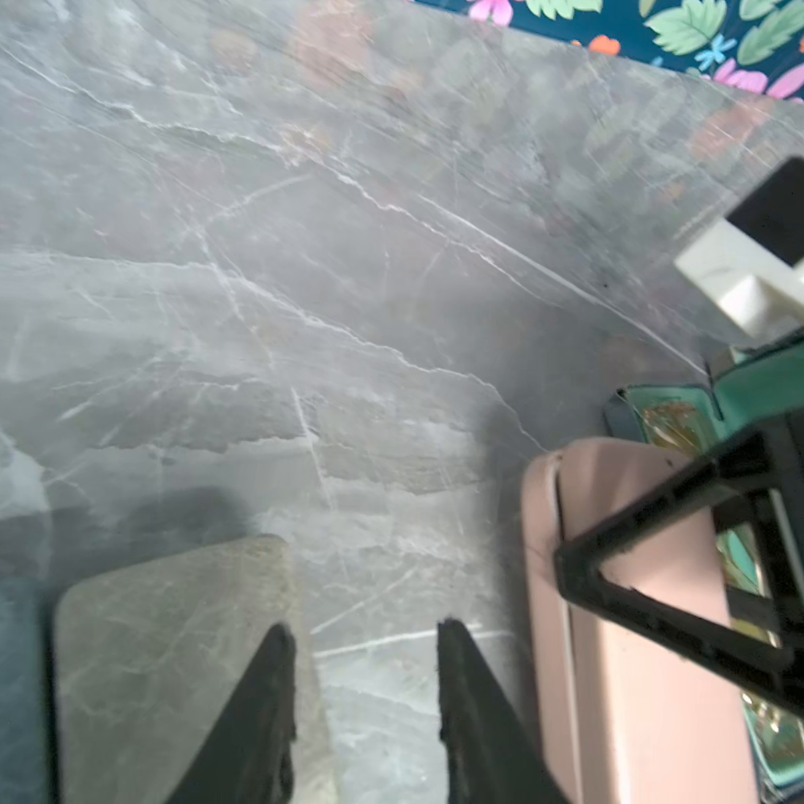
Find the gripper-frame vertical offset from the pointing axis to the pink case at (644, 685). Answer in cm.

6.9 centimetres down

What's the spacing between the jaw tips and the grey case at (151, 649)? Answer in cm.

approximately 7.6 centimetres

depth from camera for the pink case at (644, 685)
Answer in cm.

approximately 15.7 centimetres

Does reaching the pink case at (644, 685) mean moving the hand left or right?

right

